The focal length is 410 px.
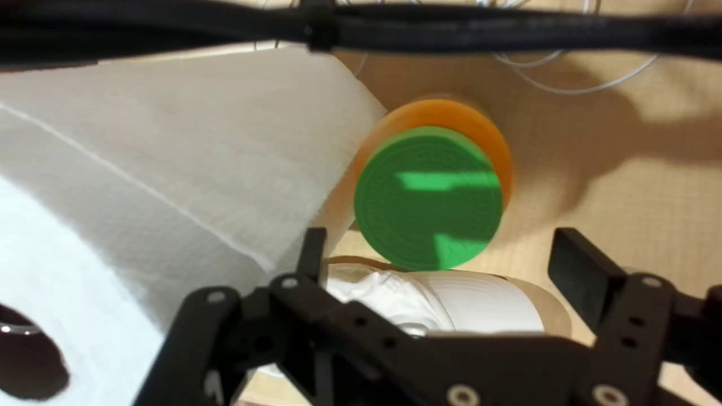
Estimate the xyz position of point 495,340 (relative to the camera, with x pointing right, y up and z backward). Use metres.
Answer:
(0.031, -0.032, -0.096)

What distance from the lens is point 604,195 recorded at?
0.357 metres

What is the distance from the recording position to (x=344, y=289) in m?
0.394

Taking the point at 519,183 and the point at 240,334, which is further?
the point at 519,183

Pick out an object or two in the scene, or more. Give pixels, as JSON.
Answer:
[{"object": "lid", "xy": [428, 197]}]

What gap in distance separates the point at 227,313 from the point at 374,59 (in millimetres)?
307

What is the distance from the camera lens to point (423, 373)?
0.074 meters

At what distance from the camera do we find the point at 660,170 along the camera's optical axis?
34.1 centimetres

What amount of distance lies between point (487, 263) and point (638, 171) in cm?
14.9

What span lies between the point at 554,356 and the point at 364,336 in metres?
0.042

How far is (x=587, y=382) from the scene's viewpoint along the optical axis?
0.240 ft

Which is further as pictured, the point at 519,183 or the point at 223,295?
the point at 519,183

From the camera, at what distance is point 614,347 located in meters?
0.083

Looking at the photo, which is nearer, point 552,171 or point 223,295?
point 223,295

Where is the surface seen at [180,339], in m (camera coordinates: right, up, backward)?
(-0.041, -0.030, -0.092)

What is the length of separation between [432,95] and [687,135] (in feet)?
0.669

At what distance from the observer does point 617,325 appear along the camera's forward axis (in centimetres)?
9.1

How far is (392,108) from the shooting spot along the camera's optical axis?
14.73 inches
